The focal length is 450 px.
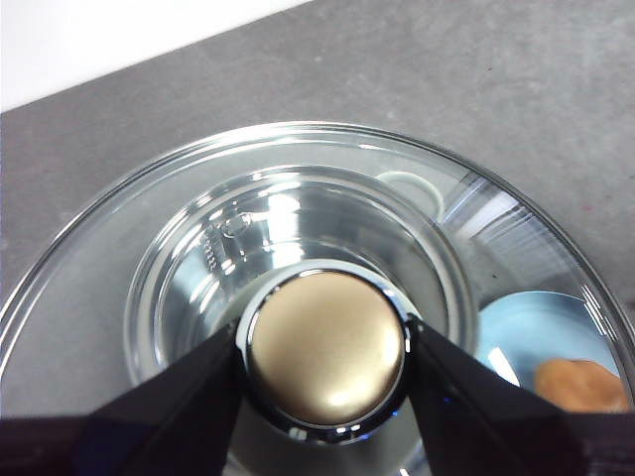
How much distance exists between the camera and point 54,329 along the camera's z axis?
17.11 inches

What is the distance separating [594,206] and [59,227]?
0.613m

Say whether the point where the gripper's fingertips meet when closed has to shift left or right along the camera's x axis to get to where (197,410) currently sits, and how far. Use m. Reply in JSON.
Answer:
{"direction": "left", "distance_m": 0.025}

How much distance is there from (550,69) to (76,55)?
2.172ft

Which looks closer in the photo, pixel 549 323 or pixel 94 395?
pixel 94 395

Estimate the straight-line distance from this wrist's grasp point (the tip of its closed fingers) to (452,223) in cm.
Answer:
10.3

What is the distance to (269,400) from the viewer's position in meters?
0.103

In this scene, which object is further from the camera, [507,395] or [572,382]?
[572,382]

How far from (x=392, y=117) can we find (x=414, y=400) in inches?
20.98

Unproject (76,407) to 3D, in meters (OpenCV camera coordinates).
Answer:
(-0.218, 0.148, 0.398)

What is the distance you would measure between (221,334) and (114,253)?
1.353 ft

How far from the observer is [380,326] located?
0.359 ft

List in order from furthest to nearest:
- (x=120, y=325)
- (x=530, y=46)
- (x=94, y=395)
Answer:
(x=530, y=46), (x=120, y=325), (x=94, y=395)

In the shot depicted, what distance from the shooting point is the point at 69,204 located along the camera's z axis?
51.3 centimetres

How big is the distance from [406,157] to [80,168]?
1.531 feet

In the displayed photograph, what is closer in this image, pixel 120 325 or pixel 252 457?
pixel 252 457

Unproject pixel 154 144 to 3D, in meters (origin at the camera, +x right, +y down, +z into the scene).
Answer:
(-0.212, -0.117, 0.561)

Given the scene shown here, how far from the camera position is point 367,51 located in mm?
678

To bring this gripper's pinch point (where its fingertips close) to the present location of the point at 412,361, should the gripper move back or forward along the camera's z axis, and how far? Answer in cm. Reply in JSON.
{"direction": "back", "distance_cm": 1.9}

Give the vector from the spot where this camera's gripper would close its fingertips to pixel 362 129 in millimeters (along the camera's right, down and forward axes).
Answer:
(18, -79, 80)

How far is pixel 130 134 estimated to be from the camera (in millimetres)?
569

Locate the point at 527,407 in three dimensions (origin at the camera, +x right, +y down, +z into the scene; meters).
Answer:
(0.036, 0.030, 0.081)

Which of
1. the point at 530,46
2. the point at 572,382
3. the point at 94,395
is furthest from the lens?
the point at 530,46

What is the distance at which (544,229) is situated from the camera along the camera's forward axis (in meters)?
0.196

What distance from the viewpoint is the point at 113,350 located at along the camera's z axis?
0.425 m

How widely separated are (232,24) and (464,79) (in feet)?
1.188

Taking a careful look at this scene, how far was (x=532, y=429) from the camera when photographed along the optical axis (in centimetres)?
6.4
